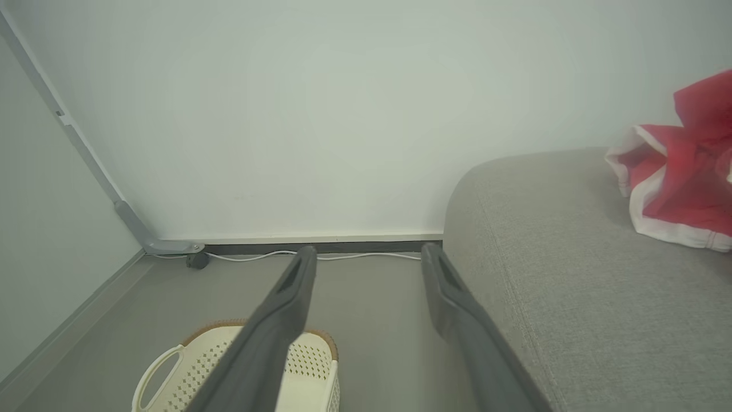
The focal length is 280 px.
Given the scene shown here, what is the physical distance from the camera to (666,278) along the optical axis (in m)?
0.223

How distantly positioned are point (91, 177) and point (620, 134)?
1.372 m

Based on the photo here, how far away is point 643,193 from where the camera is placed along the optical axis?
268 mm

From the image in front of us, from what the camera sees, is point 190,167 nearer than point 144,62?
No

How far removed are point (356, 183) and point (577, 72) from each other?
534mm

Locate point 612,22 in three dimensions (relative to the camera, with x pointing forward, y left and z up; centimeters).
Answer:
(48.3, -45.0, 37.7)

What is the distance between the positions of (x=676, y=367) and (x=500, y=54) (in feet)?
1.889

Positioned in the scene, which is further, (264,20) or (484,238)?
(264,20)

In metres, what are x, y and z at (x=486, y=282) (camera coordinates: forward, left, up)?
(0.323, -0.140, -0.062)

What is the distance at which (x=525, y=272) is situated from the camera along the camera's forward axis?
0.287 metres

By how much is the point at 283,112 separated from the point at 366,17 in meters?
0.274

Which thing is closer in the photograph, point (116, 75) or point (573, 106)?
point (573, 106)

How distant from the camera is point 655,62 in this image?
507mm

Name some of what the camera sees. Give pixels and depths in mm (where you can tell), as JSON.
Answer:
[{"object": "basket", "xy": [217, 367]}, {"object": "seat", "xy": [572, 274], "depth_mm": 260}, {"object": "clothing", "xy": [680, 183], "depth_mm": 240}]

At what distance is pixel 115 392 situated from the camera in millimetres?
619

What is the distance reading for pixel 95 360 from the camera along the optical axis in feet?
2.293

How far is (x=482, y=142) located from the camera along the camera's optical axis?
2.154ft

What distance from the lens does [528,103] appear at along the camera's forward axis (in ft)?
1.942
